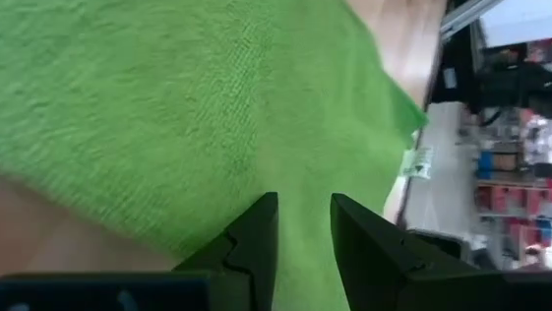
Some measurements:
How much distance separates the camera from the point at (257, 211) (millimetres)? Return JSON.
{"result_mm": 90}

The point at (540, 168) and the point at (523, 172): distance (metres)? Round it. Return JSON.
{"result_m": 0.19}

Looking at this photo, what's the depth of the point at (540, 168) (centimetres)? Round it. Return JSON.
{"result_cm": 414}

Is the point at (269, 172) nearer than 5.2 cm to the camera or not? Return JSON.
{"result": false}

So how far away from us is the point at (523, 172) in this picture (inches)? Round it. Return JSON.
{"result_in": 166}

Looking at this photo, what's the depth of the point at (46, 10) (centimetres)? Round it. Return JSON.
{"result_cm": 6}

